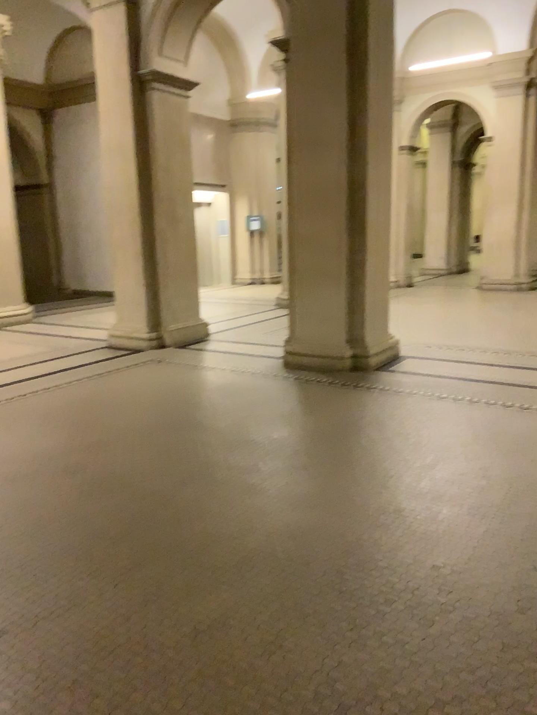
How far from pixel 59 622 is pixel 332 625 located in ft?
3.24

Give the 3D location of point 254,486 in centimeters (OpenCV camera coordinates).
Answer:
(-7, 75, 329)

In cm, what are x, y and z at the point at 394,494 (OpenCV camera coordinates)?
(67, 76, 314)

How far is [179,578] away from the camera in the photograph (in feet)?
7.91

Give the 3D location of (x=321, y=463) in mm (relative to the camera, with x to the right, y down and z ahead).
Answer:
(327, 686, 3580)

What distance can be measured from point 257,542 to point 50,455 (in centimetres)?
175

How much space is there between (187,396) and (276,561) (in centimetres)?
259

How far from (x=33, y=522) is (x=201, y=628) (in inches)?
48.5

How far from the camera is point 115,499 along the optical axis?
10.3 ft

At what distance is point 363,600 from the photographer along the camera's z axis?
223 centimetres

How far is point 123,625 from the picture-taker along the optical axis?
83.8 inches

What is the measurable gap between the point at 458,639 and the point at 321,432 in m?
2.16

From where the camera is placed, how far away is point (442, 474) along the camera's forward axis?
337 cm

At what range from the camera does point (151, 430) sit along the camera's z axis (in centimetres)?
421

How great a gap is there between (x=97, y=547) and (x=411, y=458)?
6.28 feet

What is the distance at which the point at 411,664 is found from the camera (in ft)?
6.24

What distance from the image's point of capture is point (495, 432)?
401 centimetres

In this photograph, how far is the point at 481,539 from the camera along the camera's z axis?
2.65m
